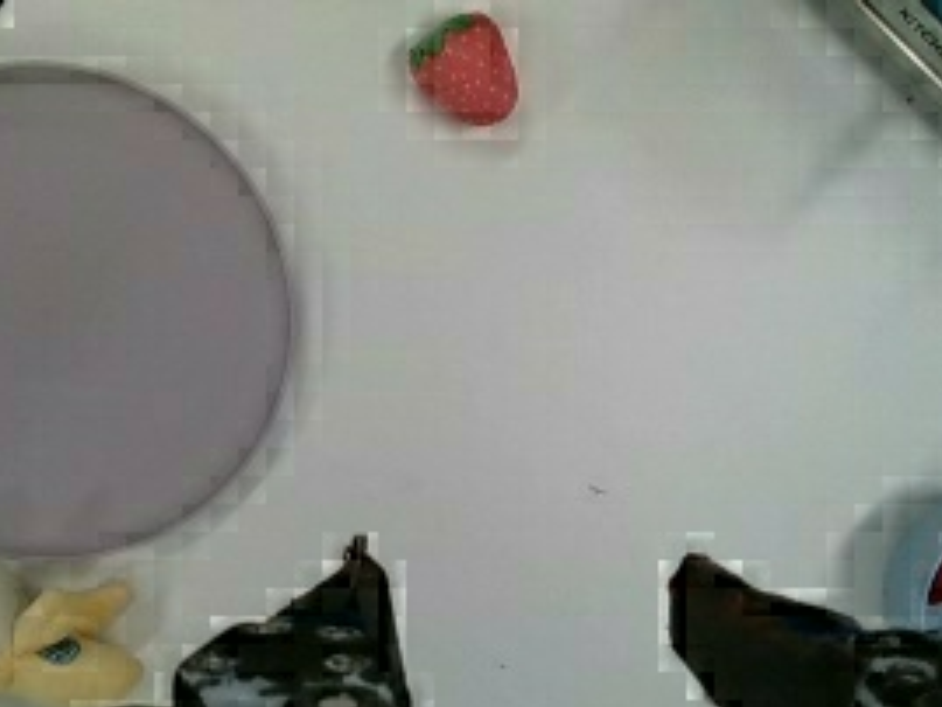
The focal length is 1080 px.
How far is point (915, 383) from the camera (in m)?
0.531
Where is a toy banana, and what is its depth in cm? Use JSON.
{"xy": [26, 638], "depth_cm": 49.5}
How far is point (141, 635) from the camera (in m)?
0.503
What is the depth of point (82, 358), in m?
0.492
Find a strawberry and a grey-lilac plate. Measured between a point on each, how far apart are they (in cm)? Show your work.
Strawberry: at (463, 64), depth ~ 49.6 cm
Grey-lilac plate: at (43, 309), depth ~ 49.0 cm
Difference across the image ~ 22.2 cm
Depth difference = 49.6 - 49.0 = 0.6 cm
Total distance = sqrt(difference across the image**2 + depth difference**2) = sqrt(22.2**2 + 0.6**2) = 22.2 cm
